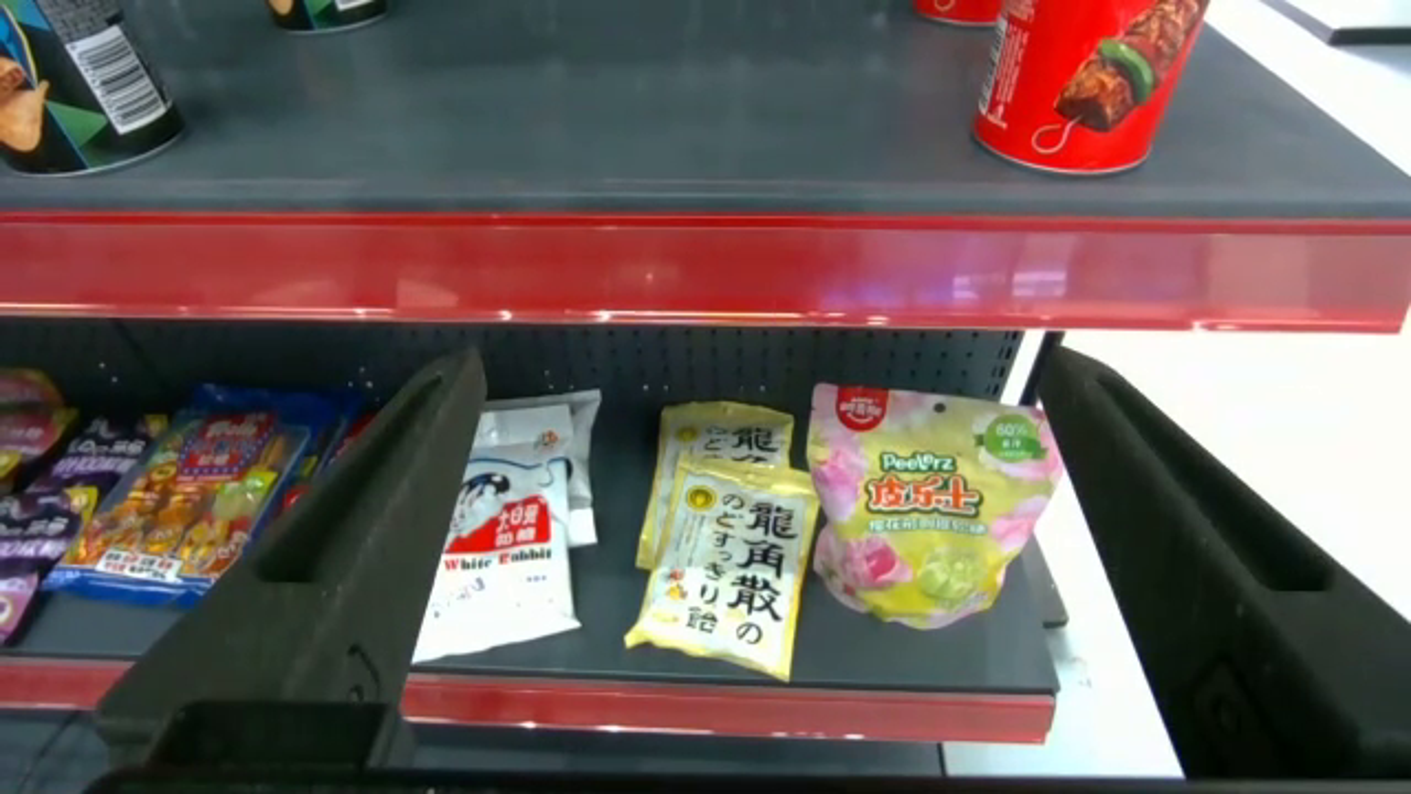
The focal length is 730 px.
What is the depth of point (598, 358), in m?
0.736
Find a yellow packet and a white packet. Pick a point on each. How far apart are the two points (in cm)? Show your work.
Yellow packet: at (741, 517), depth ≈ 64.7 cm
White packet: at (501, 592), depth ≈ 59.9 cm
Gap across the image ≈ 20.8 cm
Depth gap = 64.7 - 59.9 = 4.8 cm
Total distance = sqrt(gap across the image^2 + depth gap^2) = sqrt(20.8^2 + 4.8^2) = 21.3 cm
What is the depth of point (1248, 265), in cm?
25.3
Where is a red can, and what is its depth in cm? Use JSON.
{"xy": [1090, 56], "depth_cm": 24.1}
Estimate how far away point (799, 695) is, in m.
0.570
